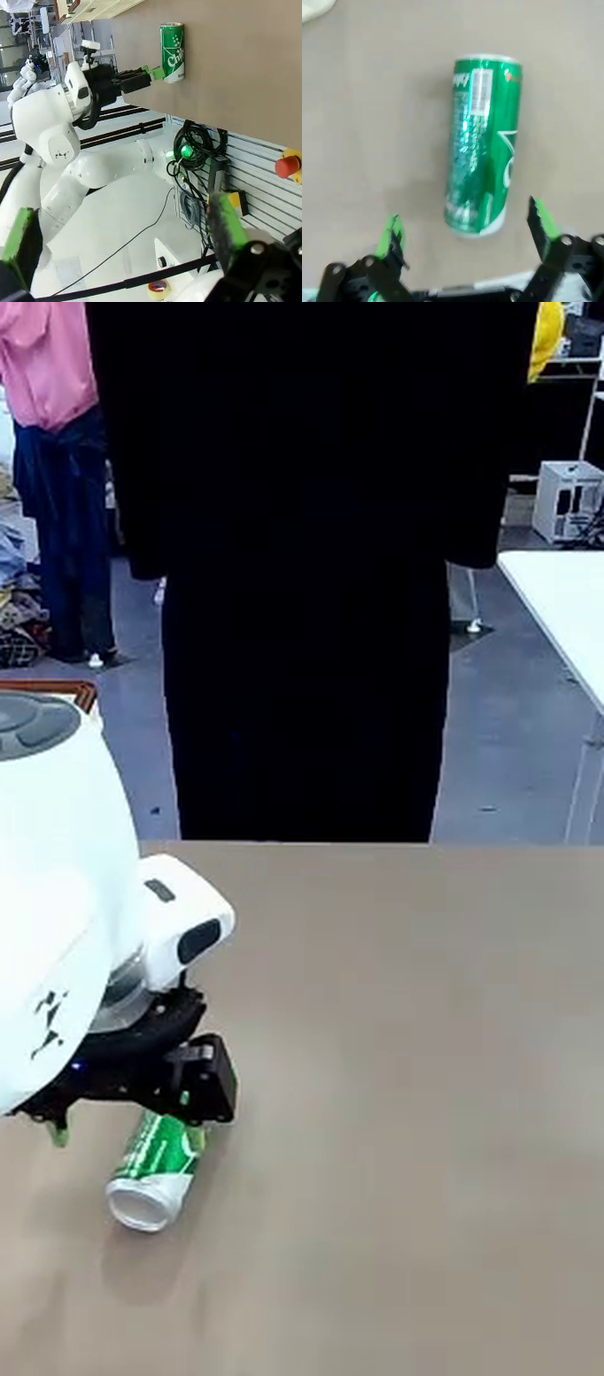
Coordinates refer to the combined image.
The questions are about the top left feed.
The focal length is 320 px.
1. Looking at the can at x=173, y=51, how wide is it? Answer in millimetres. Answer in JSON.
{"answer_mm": 53}
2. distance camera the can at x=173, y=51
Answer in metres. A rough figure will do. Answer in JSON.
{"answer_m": 0.71}
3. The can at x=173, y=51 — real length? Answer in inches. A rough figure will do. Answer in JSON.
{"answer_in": 5}
